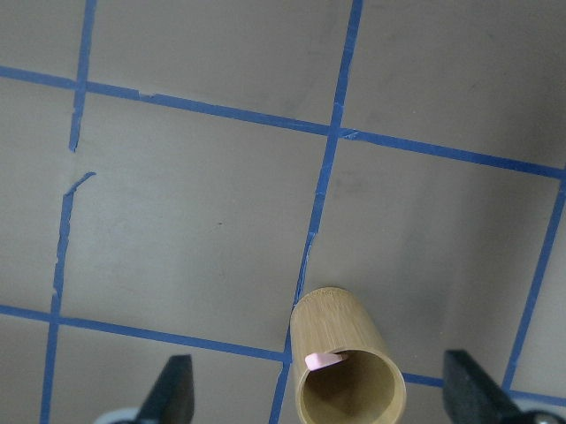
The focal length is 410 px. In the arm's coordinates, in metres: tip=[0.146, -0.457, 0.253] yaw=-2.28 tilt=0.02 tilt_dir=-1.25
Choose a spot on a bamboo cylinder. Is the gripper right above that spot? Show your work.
Bamboo cylinder: at (358, 390)
Where the gripper would land: (295, 245)
Gap right in the image ≈ 0.052 m
Gap up in the image ≈ -0.119 m
Image right, in the arm's axes = (cos(yaw), sin(yaw)) = (cos(-2.28), sin(-2.28)) = (-0.651, -0.759)
Image up, in the arm's axes = (-sin(yaw), cos(yaw)) = (0.759, -0.651)
Move = gap right * image right + gap up * image up = 0.052 * (-0.651, -0.759) + (-0.119) * (0.759, -0.651) = (-0.124, 0.038) m
Target = tip + move = (0.146, -0.457) + (-0.124, 0.038) = (0.022, -0.419) m
Distance to move = sqrt((-0.124)^2 + 0.038^2) = 0.130 m
Lined up (within 0.02 m)? 0.130 >= 0.02, so no
